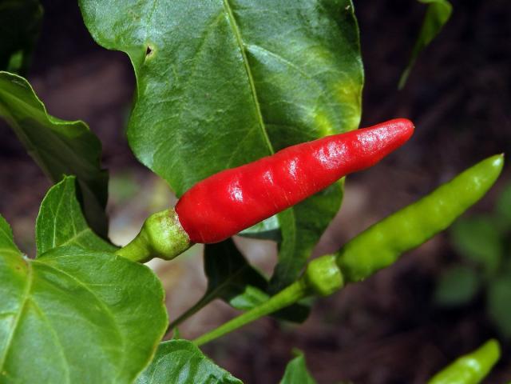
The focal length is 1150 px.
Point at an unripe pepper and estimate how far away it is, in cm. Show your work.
Position in the image: (381, 248)
Endpoints: (196, 344), (503, 164)
Size in the image = √((503 − 196)² + (344 − 164)²) = 356 px
True size ≈ 6.1 cm
Depth = focal length × true size / size in the image = 1150 × 6.1 / 356 = 19.7 cm
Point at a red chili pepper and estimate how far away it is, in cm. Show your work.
Position in the image: (282, 179)
Endpoints: (181, 222), (413, 125)
Size in the image = √((413 − 181)² + (222 − 125)²) = 251 px
True size ≈ 3.9 cm
Depth = focal length × true size / size in the image = 1150 × 3.9 / 251 = 17.9 cm
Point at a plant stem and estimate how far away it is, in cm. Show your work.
Position in the image: (259, 310)
Endpoints: (195, 344), (307, 286)
Size in the image = √((307 − 195)² + (344 − 286)²) = 126 px
True size ≈ 2.2 cm
Depth = focal length × true size / size in the image = 1150 × 2.2 / 126 = 20.1 cm
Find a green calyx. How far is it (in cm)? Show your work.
Position in the image: (157, 238)
Endpoints: (120, 255), (182, 227)
Size in the image = √((182 − 120)² + (255 − 227)²) = 68 px
True size ≈ 1.1 cm
Depth = focal length × true size / size in the image = 1150 × 1.1 / 68 = 18.6 cm
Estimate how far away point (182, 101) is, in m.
0.181
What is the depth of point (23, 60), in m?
0.228
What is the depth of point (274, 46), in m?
0.182
